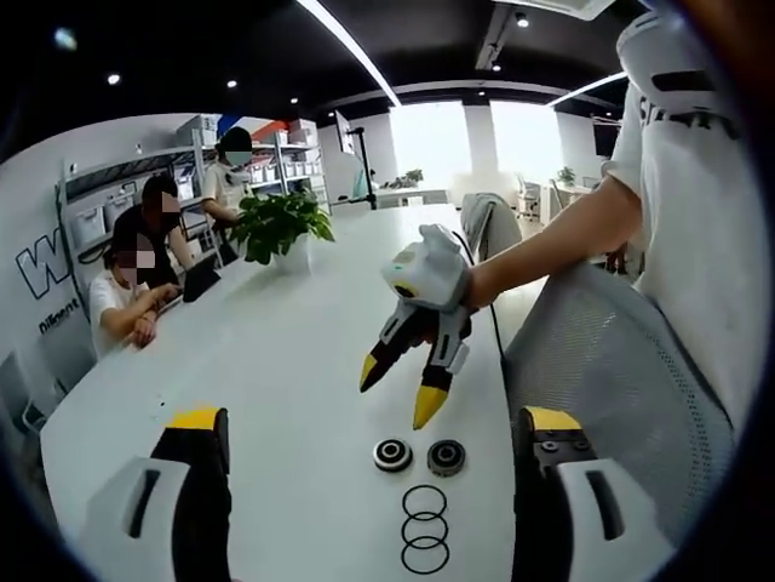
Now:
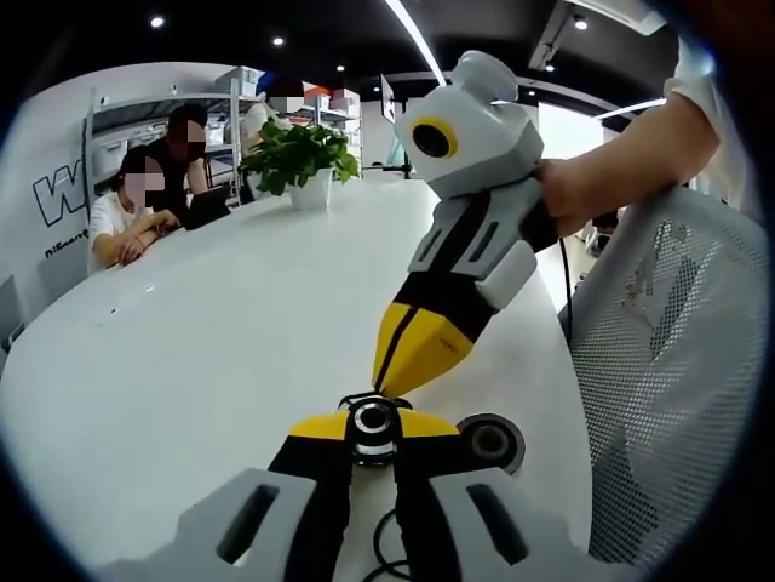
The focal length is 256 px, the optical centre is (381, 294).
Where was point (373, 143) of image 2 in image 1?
[336, 172]
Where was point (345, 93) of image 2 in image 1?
[302, 124]
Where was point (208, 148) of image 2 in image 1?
[180, 204]
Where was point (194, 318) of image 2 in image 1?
[248, 404]
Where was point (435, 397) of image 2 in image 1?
[419, 431]
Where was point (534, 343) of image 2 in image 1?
[479, 386]
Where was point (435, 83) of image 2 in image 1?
[386, 99]
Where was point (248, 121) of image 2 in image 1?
[218, 180]
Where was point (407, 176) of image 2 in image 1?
[373, 206]
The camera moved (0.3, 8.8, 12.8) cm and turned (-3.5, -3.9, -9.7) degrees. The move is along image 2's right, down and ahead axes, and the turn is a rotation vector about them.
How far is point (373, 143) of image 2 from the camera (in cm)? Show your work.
Same point in image 1: (336, 172)
Lens distortion: too large to triangulate
Estimated depth ≈ 489.2 cm
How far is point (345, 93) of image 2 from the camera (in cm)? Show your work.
Same point in image 1: (302, 124)
Lens distortion: too large to triangulate
Estimated depth ≈ 370.7 cm
